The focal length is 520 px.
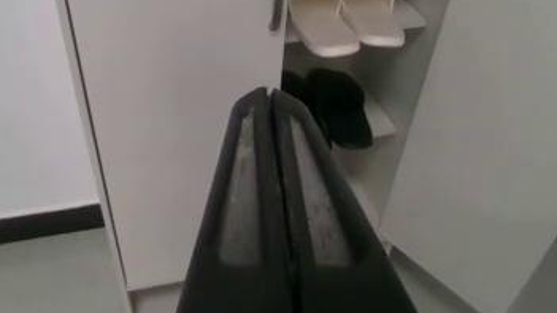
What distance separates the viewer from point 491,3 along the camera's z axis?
722 mm

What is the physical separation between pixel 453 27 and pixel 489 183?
25.4cm

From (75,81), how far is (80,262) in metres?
0.696

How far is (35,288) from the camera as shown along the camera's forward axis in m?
1.131

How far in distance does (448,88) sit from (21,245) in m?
1.013

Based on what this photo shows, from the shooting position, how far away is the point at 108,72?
63.8 centimetres

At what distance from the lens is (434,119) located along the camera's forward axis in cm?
87.8

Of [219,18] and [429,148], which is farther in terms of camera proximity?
[429,148]

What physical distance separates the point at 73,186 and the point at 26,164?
0.126 meters

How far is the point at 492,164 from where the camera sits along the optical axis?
2.732 feet

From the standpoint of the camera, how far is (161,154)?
76.5cm

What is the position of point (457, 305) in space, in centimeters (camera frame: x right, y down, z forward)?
(39.7, 33.4, 122.2)

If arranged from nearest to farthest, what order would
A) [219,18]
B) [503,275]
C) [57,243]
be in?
[219,18] < [503,275] < [57,243]

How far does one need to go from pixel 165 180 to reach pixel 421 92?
1.441 ft

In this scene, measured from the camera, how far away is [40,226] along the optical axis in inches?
47.16

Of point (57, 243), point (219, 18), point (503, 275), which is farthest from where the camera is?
point (57, 243)

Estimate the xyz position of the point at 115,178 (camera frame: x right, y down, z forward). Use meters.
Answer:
(-0.250, 0.034, 0.766)

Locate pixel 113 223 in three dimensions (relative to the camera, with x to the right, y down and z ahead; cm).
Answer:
(-27.2, 10.9, 82.8)

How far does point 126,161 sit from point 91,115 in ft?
0.350

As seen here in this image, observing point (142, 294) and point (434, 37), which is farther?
point (142, 294)

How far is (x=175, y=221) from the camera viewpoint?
34.77 inches

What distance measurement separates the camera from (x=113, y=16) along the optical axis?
0.590m
